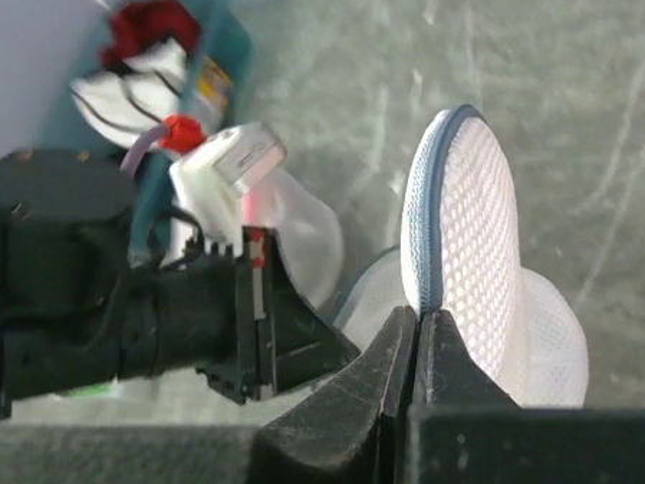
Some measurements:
> From the camera, how far is pixel (x=243, y=316)? Answer in millimeters. Number only.
351
> Give me the range from the camera to pixel (x=73, y=203). Answer in millimeters. Number only.
277
> need distance pixel (x=254, y=414) to pixel (x=211, y=272)
Answer in millimeters. Number only.
277
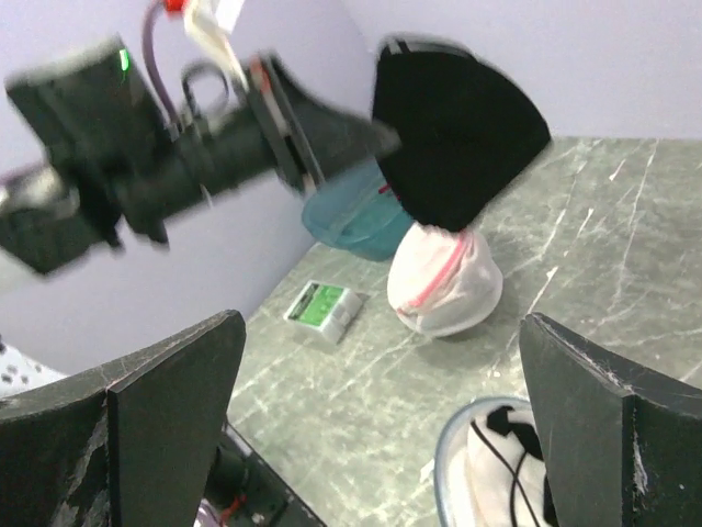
> From the camera, how far is pixel (x=595, y=242)? Answer in millimeters. Number only.
614
> Give me the range from the camera to pixel (x=116, y=64). Answer in millimeters. Number only.
292
> need distance pixel (x=81, y=315) to pixel (x=282, y=321)
Answer in millimeters. Number only.
310
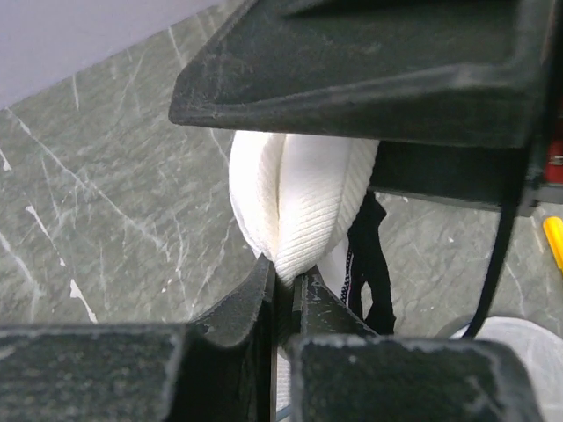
> From the camera, how far is pixel (x=40, y=199)? Answer in millimeters. Number only.
454
> Give me the range from the camera to pixel (x=429, y=312). Answer in millimeters. Number only.
369
> need distance pixel (x=412, y=263) to pixel (x=218, y=193)
Answer in millimeters. Number only.
229
